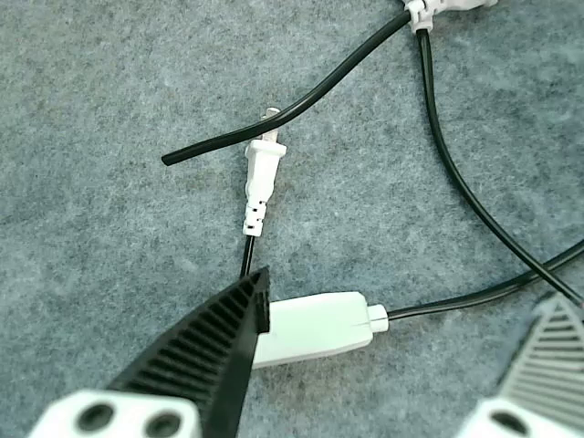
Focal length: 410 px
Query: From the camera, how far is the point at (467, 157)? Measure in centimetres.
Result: roughly 17.1 cm
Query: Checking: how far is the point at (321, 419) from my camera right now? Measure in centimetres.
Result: roughly 15.9 cm
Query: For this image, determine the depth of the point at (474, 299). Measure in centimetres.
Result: roughly 15.8 cm
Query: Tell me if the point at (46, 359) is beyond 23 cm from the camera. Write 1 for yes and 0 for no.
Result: 0
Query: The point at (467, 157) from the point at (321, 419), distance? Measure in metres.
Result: roughly 0.120 m
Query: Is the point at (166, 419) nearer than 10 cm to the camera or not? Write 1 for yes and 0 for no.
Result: 1
